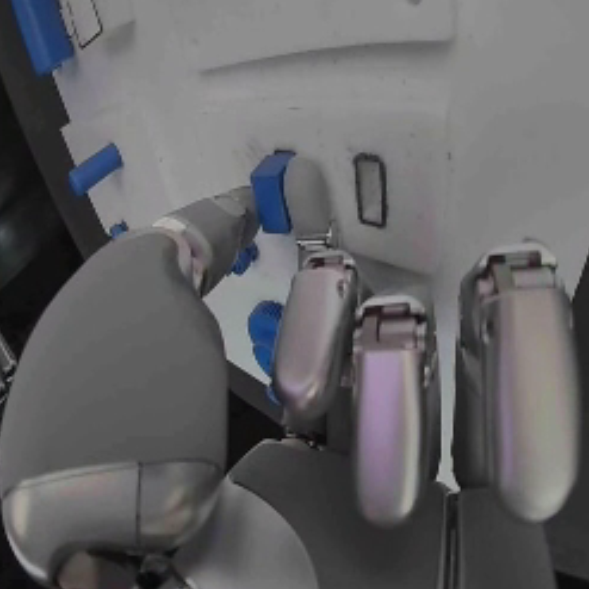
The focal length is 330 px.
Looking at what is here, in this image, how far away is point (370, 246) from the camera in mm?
127

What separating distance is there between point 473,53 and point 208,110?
110 millimetres

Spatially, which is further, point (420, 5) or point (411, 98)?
point (411, 98)

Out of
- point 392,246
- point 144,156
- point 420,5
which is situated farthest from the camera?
point 144,156

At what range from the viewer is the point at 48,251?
0.94 metres

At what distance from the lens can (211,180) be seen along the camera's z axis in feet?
0.53

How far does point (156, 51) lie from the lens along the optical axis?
141 millimetres

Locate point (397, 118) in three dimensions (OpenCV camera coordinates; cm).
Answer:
(3.2, -4.3, 9.2)

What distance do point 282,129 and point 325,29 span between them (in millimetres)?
38

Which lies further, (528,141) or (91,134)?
(91,134)

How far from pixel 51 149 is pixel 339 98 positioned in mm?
445

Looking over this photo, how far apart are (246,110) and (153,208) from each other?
123mm

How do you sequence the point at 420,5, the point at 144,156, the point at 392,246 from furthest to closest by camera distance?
the point at 144,156, the point at 392,246, the point at 420,5

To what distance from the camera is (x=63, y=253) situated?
98.7 cm

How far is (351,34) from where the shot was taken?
3.30 inches

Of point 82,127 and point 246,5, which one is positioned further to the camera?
point 82,127

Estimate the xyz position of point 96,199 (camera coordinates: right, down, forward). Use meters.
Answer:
(-0.190, -0.071, 0.273)

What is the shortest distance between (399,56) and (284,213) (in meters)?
0.06

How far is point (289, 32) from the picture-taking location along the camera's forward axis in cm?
9.4

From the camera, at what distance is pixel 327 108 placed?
0.10m

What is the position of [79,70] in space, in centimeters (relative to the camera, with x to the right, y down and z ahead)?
(-16.5, -13.6, 19.3)

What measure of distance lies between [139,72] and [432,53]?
159mm

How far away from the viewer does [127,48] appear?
0.15 metres
